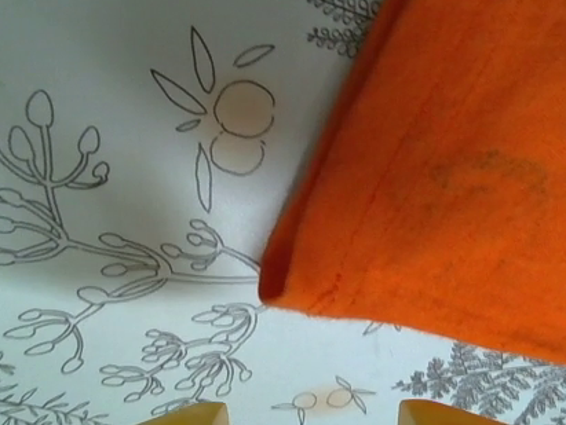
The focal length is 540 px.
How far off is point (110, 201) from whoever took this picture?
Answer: It's 3.8 inches away.
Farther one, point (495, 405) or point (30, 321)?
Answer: Farther: point (495, 405)
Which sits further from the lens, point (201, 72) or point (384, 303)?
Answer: Point (384, 303) is more distant.
